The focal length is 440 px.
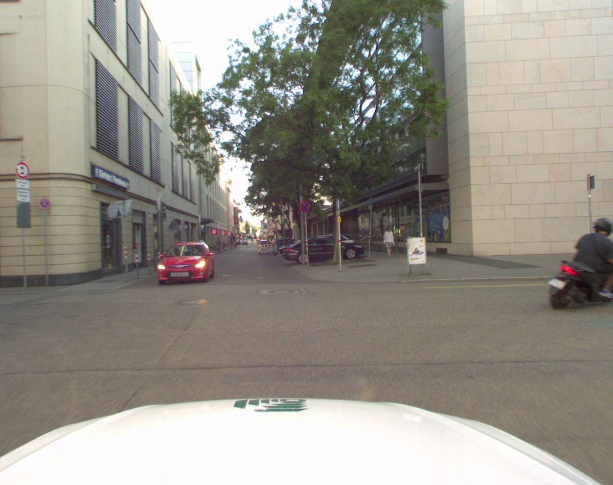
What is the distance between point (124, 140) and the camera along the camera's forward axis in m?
22.9

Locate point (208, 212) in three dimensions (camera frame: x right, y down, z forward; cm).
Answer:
(-1459, -429, 6314)

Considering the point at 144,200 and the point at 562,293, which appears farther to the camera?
the point at 144,200

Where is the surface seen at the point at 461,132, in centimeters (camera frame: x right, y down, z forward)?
(753, -539, 2251)

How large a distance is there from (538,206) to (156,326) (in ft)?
65.3

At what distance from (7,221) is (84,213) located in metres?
2.76

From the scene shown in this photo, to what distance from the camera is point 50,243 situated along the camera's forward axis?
16.0 metres

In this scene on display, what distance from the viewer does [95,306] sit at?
9508mm

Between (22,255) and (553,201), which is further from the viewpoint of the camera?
(553,201)

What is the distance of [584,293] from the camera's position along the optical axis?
8.57 m

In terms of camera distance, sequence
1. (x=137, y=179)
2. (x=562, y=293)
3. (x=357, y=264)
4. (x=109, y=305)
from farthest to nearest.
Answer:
1. (x=137, y=179)
2. (x=357, y=264)
3. (x=109, y=305)
4. (x=562, y=293)

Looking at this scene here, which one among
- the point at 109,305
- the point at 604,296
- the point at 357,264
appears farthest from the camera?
the point at 357,264

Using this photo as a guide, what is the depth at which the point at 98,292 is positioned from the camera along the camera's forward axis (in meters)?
13.0

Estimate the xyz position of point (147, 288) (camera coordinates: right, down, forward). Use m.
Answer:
(-5.26, 1.47, 13.99)

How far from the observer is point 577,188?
2175 cm

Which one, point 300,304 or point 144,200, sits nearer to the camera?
point 300,304

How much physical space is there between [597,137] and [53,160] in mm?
23973

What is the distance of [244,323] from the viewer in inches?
292

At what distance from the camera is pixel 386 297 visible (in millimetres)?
10012

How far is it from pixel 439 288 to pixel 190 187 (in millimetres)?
37904

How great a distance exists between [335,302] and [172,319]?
3434 mm

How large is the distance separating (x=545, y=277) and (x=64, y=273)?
51.8 feet

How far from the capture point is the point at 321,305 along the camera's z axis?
29.6ft
